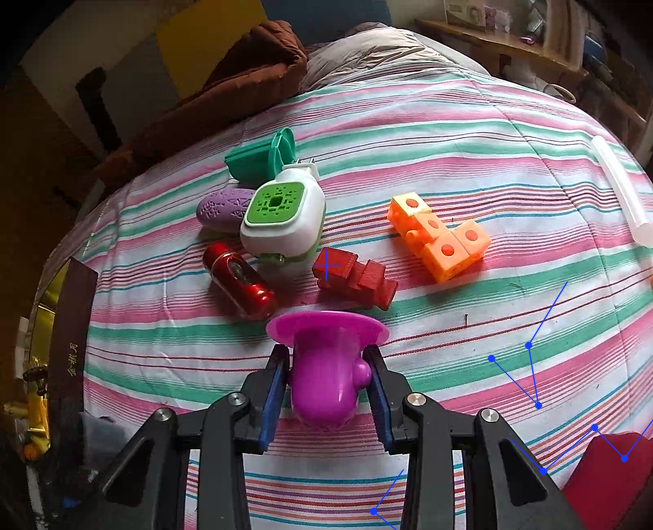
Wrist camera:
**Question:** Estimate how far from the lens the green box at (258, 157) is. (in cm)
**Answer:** 18.9

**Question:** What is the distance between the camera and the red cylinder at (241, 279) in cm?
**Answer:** 14.9

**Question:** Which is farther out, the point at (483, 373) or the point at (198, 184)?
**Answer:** point at (198, 184)

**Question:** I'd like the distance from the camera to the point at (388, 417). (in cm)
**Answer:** 7.2

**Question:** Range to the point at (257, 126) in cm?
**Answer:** 27.0

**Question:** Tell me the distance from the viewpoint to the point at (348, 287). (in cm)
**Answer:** 13.1

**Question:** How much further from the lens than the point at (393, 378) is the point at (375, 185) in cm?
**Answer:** 9.2

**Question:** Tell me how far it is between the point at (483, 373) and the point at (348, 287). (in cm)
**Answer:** 8.9

